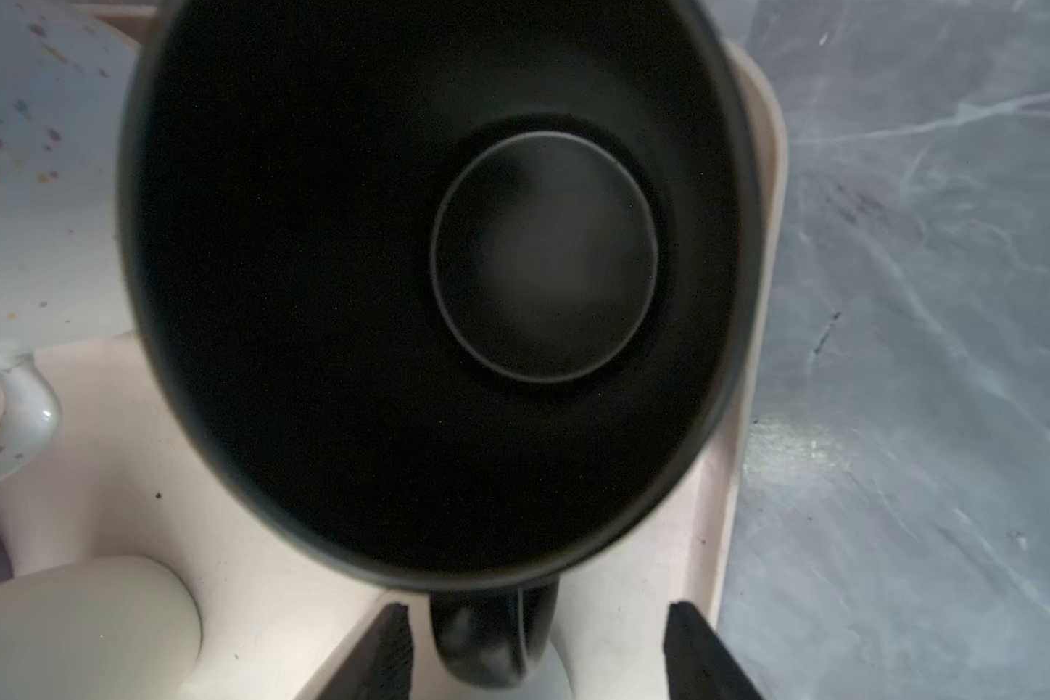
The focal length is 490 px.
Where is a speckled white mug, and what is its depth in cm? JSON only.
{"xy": [0, 77], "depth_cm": 9.6}
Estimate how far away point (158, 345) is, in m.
0.066
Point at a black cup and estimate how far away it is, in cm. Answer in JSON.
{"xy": [502, 364], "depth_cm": 15.2}
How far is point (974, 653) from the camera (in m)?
0.150
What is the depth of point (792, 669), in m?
0.160
